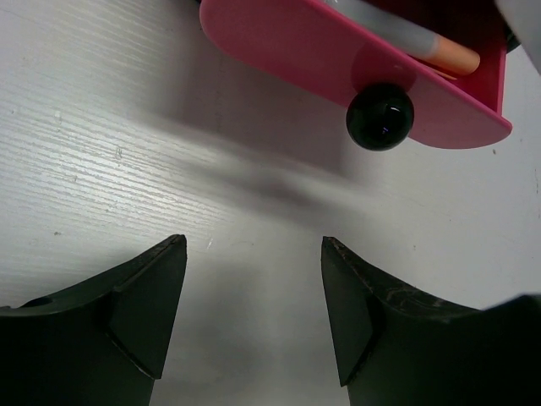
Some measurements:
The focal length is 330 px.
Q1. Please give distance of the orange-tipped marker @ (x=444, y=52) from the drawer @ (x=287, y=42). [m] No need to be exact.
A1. approx. 0.11 meters

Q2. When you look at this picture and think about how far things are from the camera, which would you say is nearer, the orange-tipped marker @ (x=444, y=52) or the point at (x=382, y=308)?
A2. the point at (x=382, y=308)

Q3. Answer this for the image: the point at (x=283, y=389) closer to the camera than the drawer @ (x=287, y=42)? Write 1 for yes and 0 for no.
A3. 0

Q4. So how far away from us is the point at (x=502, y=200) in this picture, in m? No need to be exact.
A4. approx. 0.39 meters

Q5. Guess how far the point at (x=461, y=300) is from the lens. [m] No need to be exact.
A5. approx. 0.33 meters

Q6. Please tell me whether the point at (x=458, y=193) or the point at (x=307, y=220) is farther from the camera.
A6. the point at (x=458, y=193)

